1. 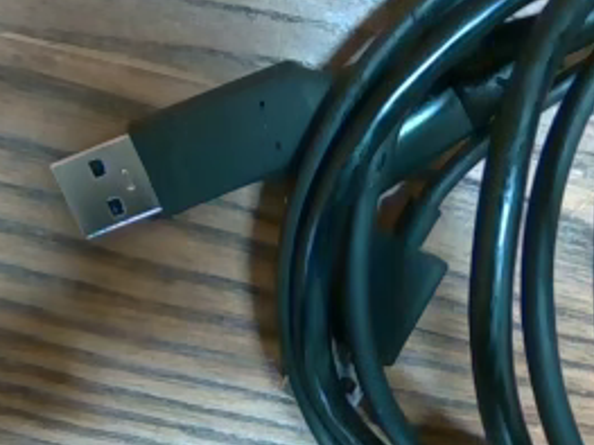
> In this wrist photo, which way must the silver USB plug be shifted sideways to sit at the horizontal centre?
Right
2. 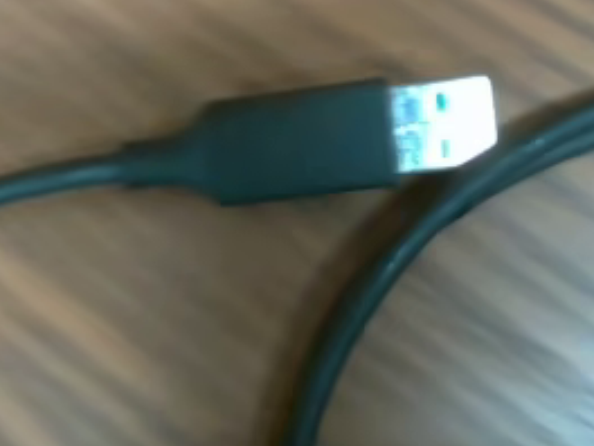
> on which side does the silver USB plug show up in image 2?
Right
